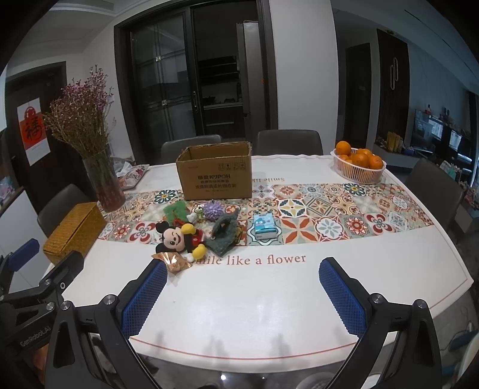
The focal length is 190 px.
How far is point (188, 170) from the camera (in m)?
0.56
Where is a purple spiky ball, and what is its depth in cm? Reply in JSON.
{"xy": [213, 211], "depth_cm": 50.8}
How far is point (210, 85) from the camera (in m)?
3.23
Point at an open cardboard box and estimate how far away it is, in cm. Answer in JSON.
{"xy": [215, 174], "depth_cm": 56.2}
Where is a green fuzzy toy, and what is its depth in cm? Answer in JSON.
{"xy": [177, 211], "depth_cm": 49.8}
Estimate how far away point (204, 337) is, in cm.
27.1
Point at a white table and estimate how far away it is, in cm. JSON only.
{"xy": [374, 269], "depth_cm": 33.9}
